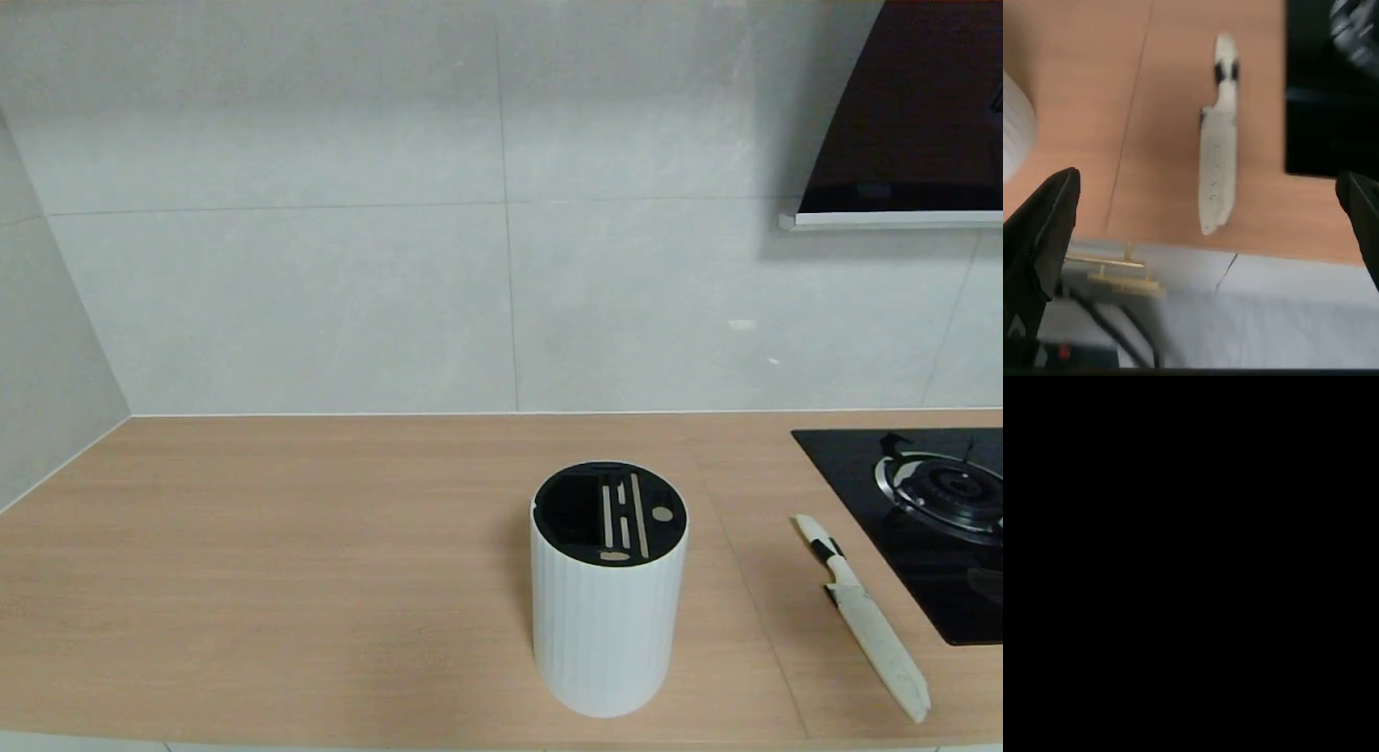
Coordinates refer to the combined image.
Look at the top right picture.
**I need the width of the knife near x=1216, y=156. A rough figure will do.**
Approximately 4 cm

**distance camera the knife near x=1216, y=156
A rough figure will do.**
Approximately 39 cm

